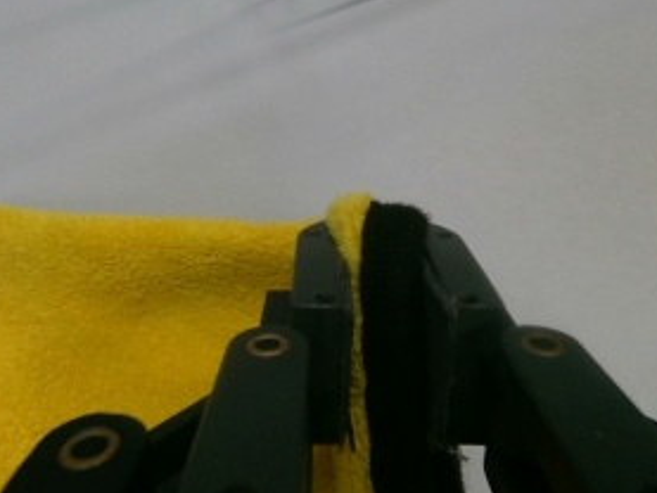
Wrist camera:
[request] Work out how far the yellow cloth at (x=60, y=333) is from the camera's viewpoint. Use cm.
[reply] 13.8 centimeters.
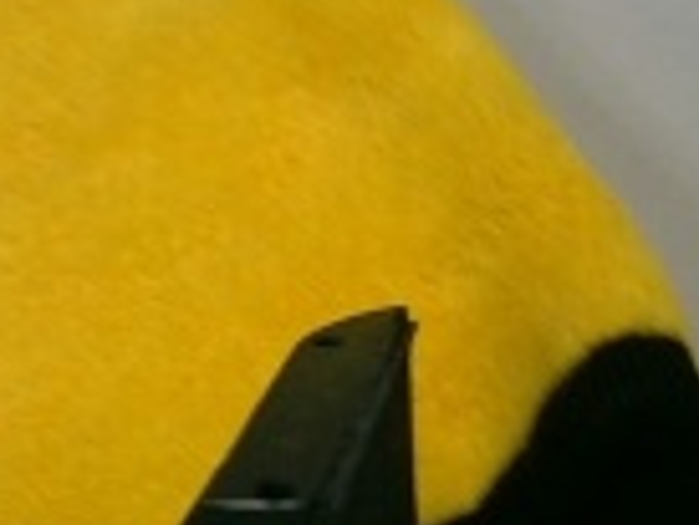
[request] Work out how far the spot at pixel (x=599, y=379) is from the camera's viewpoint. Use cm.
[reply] 12.5 centimeters.
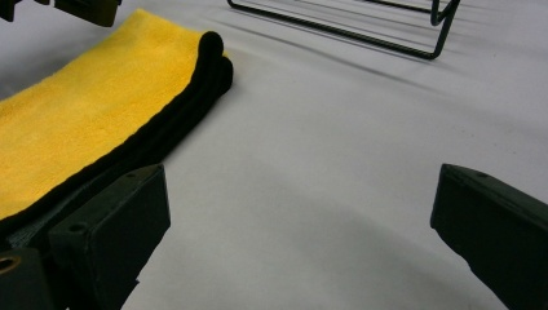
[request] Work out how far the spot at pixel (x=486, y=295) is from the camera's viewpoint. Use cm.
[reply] 10.9 centimeters.
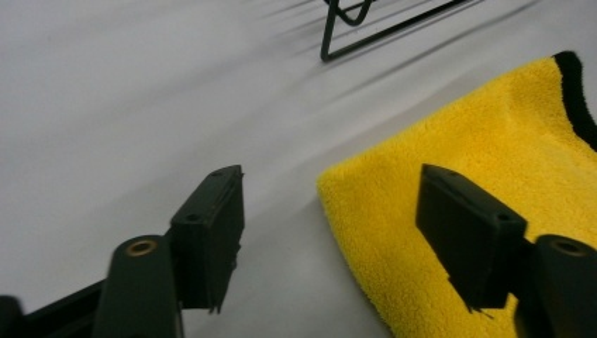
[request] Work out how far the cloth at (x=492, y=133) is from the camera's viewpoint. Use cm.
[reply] 15.1 centimeters.
